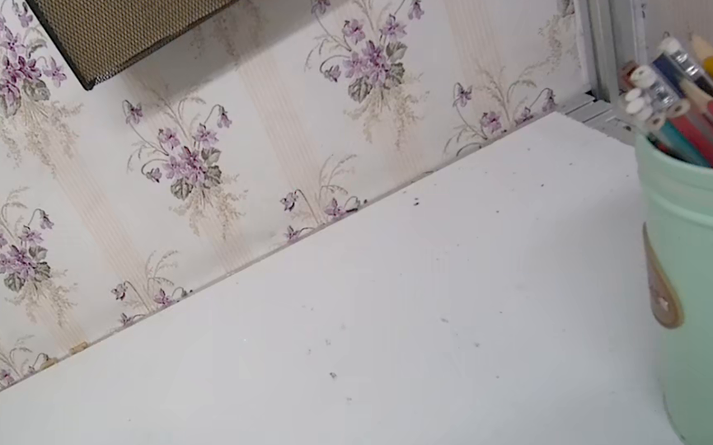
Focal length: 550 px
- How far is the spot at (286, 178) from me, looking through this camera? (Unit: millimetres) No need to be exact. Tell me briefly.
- Somewhere near 647 mm.
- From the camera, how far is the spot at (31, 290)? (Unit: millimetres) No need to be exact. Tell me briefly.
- Around 604 mm.
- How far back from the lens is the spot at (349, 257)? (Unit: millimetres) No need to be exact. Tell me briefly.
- That's 560 mm.
